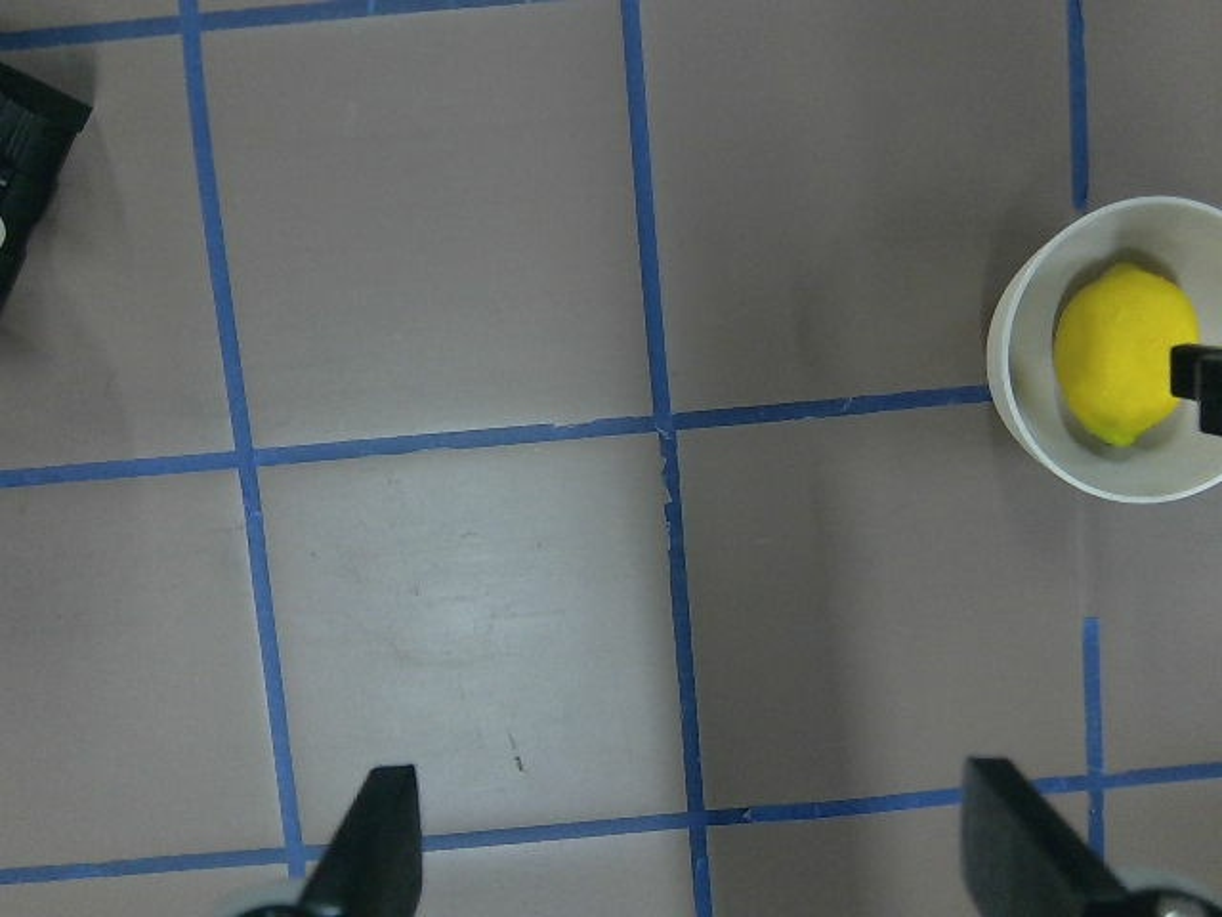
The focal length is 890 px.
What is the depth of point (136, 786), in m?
0.522
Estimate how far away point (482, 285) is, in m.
0.495
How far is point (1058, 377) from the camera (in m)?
0.481
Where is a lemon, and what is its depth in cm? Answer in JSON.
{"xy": [1121, 323], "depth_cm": 44.7}
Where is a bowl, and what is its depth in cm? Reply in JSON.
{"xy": [1169, 237], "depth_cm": 45.4}
